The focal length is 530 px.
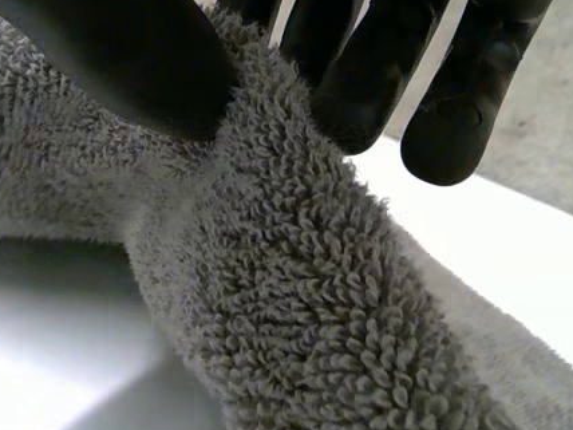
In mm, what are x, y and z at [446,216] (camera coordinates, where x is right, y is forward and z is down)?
(164, 547, 1)

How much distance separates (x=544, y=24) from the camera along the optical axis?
602 mm

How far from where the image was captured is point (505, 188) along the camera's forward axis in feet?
2.148

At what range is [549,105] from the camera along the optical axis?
0.620 metres

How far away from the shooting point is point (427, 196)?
57.5cm

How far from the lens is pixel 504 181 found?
65.9cm

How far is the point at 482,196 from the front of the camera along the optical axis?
24.25 inches

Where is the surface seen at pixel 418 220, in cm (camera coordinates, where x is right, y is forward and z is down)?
(13.0, 52.7, 0.5)

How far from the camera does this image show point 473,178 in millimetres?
655

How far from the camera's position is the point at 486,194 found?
622mm

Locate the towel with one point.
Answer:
(293, 310)
